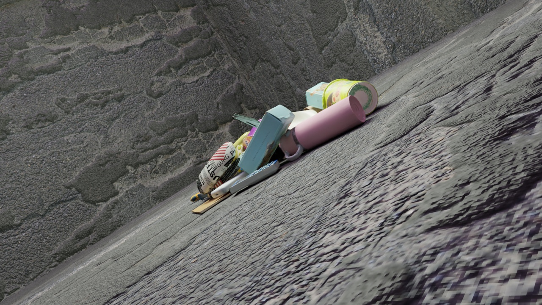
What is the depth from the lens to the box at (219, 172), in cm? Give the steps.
Edge pixels: (241, 146), (199, 193)
True span parallel to the image plane: about 16.5 cm
Apparent span = sqrt((241 - 199)^2 + (193 - 146)^2) = 63 px
Focal length: about 390 px
Distance from the camera = focal length * true span / apparent span = 390 * 16.5 / 63 = 102.1 cm
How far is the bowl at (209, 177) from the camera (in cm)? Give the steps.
Edge pixels: (199, 192), (227, 167)
True span parallel to the image plane: about 11.1 cm
Apparent span = sqrt((227 - 199)^2 + (192 - 167)^2) = 38 px
Distance from the camera = focal length * true span / apparent span = 390 * 11.1 / 38 = 113.9 cm
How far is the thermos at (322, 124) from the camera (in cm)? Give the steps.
Edge pixels: (280, 148), (361, 105)
True span parallel to the image plane: about 20.3 cm
Apparent span = sqrt((361 - 280)^2 + (148 - 105)^2) = 92 px
Distance from the camera = focal length * true span / apparent span = 390 * 20.3 / 92 = 86.1 cm
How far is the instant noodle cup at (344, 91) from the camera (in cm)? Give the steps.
Edge pixels: (323, 91), (378, 99)
True span parallel to the image plane: about 13.4 cm
Apparent span = sqrt((378 - 323)^2 + (99 - 91)^2) = 56 px
Distance from the camera = focal length * true span / apparent span = 390 * 13.4 / 56 = 93.3 cm
